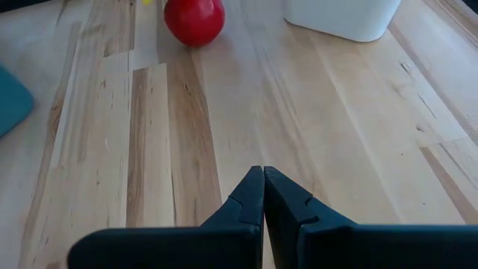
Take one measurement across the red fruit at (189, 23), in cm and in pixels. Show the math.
Actual span ≈ 6.6 cm
Edges: (166, 23), (223, 23)
Span in the image = 223 - 166 = 57 px
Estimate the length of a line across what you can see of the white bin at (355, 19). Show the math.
Actual span ≈ 11.2 cm
Edges: (288, 20), (390, 20)
Span in the image = 390 - 288 = 102 px
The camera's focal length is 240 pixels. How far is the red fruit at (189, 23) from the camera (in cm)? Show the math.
Depth = focal length · actual span / span in the image = 240 · 6.6 / 57 = 27.8 cm
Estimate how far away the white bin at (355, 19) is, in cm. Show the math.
Depth = focal length · actual span / span in the image = 240 · 11.2 / 102 = 26.4 cm
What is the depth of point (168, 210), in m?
0.212
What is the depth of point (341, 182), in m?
0.204
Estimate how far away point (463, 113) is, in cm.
21.8
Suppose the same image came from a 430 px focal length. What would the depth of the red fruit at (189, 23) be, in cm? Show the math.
Depth = focal length · actual span / span in the image = 430 · 6.6 / 57 = 49.8 cm
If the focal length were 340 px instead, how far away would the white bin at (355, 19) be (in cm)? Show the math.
Depth = focal length · actual span / span in the image = 340 · 11.2 / 102 = 37.3 cm
